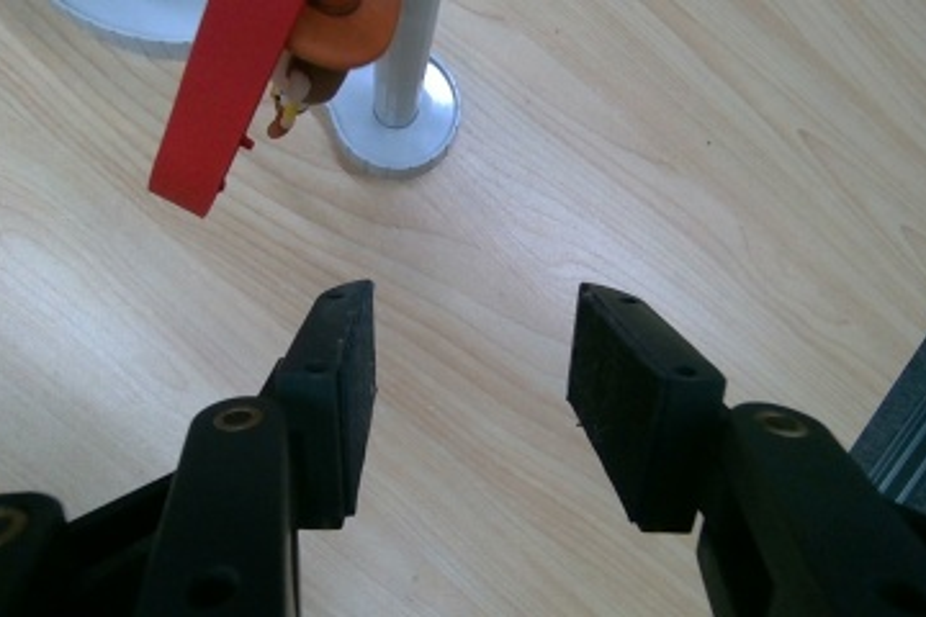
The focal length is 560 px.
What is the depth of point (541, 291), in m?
0.27
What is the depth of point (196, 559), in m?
0.05
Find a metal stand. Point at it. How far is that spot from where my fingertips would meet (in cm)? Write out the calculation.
Where the fingertips would meet: pixel (472, 340), depth ~ 11.2 cm
Metal stand: pixel (394, 109), depth ~ 23.2 cm
Forward = object depth - fingertip depth = 23.2 - 11.2 = 12.0 cm
Right of the fingertips ~ -2.3 cm
Down from the fingertips ~ -8.9 cm
Total distance = sqrt(forward**2 + right**2 + down**2) = sqrt(12.0**2 + (-2.3)**2 + (-8.9)**2) = 15.1 cm
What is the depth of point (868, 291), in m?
0.29
